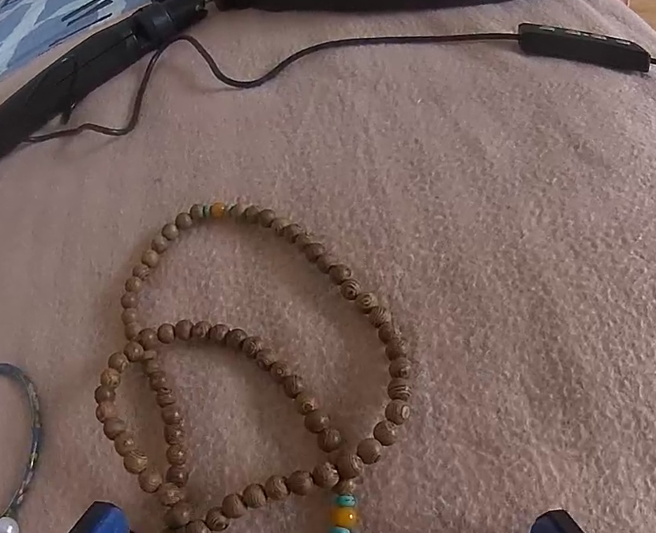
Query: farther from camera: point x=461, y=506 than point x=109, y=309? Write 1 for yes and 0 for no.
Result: 0
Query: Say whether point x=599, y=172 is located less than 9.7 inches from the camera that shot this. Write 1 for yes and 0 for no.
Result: 1
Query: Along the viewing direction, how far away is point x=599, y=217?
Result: Maybe 6.0 inches.
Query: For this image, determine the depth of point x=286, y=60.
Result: That's 9.2 inches.
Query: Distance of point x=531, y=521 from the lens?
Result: Roughly 4.2 inches.
